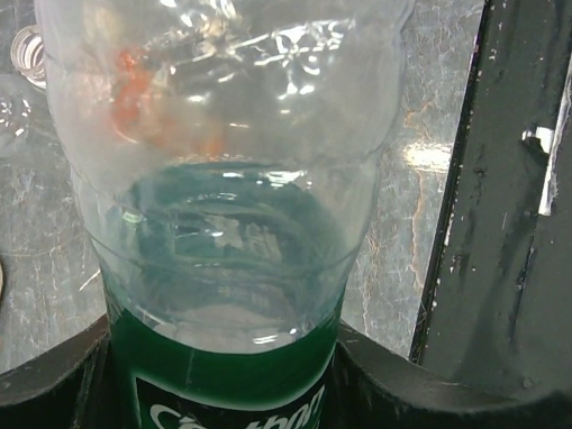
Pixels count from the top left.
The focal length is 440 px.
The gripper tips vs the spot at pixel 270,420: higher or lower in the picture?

Higher

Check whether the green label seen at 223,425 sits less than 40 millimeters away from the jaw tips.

No

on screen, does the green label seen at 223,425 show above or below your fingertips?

Below

